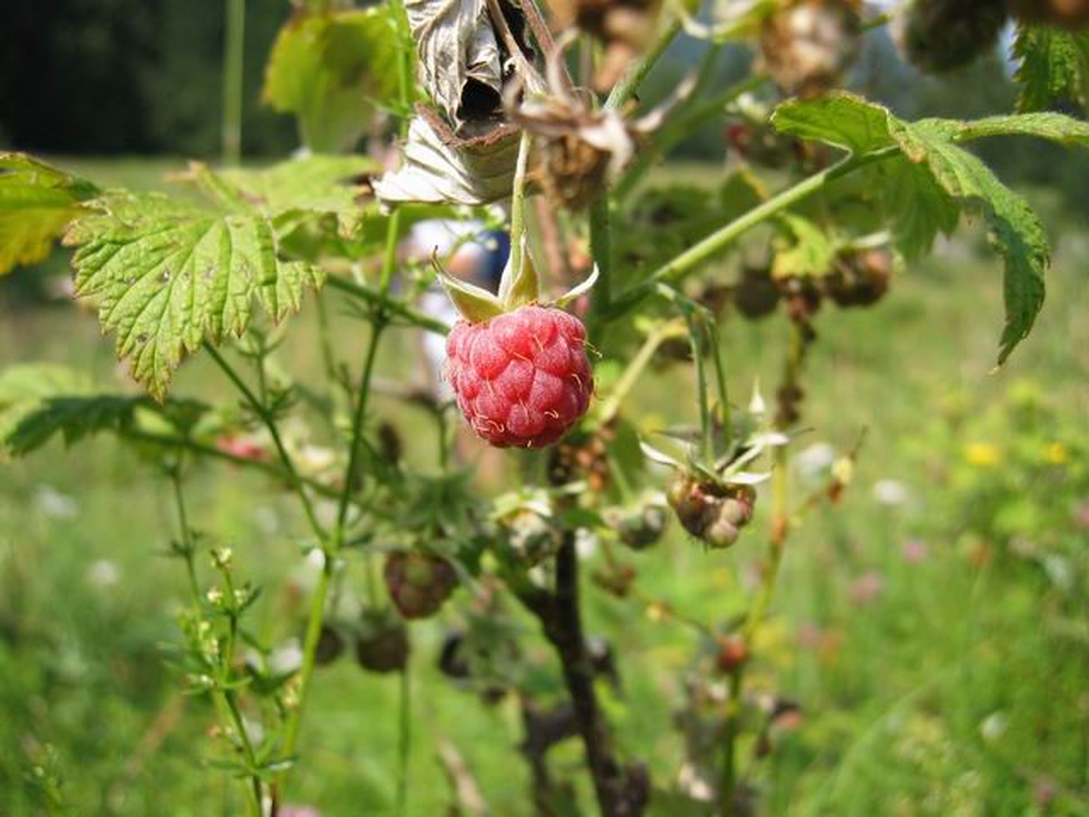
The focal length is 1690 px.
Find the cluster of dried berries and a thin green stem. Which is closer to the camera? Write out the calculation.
Cluster of dried berries: at (814, 290), depth ~ 24.1 cm
Thin green stem: at (368, 380), depth ~ 20.9 cm
Comparison: 20.9 < 24.1
Closer to the camera: thin green stem
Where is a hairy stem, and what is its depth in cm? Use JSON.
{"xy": [737, 230], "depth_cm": 19.5}
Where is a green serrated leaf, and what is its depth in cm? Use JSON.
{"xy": [177, 276], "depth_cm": 19.2}
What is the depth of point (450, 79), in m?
0.17
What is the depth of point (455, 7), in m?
0.17
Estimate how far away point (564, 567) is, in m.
0.22
